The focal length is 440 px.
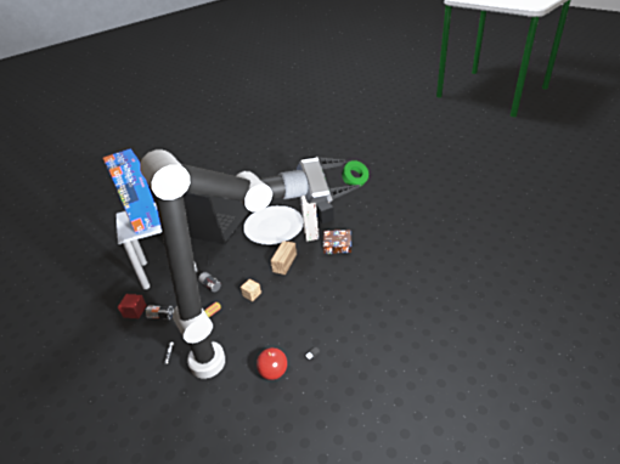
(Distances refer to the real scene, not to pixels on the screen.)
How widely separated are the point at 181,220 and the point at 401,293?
66.3 centimetres

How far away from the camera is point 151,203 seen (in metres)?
1.18

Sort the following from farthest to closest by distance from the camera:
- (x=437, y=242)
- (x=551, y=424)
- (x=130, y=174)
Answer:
(x=437, y=242), (x=130, y=174), (x=551, y=424)

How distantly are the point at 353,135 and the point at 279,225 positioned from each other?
668mm

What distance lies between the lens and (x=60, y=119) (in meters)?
2.28

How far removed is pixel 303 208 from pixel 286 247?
128mm

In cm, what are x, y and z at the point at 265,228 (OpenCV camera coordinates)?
(-14.8, -1.1, 148.1)

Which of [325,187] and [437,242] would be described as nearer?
[325,187]

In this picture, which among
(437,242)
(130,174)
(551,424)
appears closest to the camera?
(551,424)

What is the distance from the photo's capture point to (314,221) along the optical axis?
54.30 inches

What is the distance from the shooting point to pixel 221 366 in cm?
108.9

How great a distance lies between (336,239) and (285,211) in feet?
0.81

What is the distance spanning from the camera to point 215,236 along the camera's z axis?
141.9 cm

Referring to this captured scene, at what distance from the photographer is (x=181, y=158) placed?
188.8 centimetres

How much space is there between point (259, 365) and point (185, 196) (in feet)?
1.86

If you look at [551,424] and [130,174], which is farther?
[130,174]

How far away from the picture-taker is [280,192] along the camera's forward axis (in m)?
0.97

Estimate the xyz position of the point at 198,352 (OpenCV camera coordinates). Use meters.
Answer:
(-0.255, 0.276, 1.040)

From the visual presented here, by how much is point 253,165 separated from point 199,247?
1.621ft

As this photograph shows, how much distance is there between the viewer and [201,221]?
139.2cm

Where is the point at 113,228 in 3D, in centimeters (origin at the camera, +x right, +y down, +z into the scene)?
(-67.6, -1.2, 155.1)

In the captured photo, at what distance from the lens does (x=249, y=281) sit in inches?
49.63

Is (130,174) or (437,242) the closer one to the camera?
(130,174)
